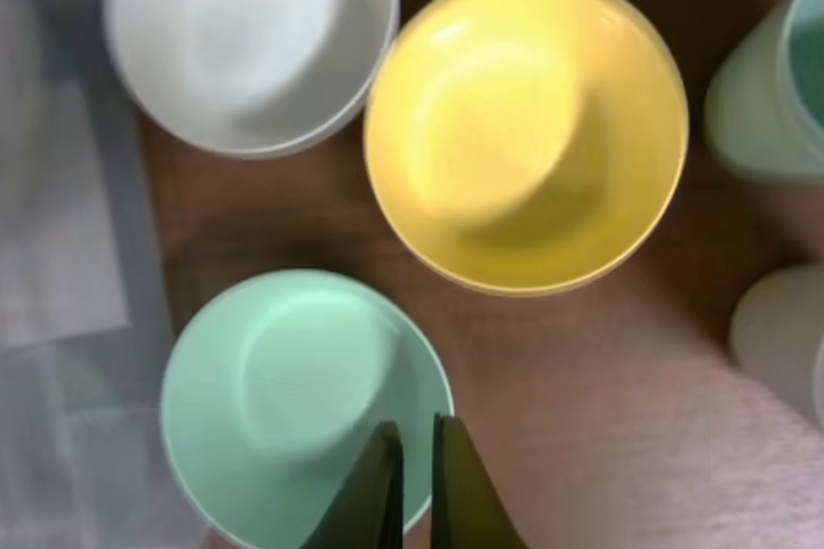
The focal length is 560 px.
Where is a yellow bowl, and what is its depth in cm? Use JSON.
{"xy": [528, 112], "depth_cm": 25.3}
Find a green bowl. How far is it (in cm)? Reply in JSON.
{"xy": [307, 362], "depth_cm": 26.7}
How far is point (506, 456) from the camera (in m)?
0.260
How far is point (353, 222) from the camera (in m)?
0.264
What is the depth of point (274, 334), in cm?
26.8
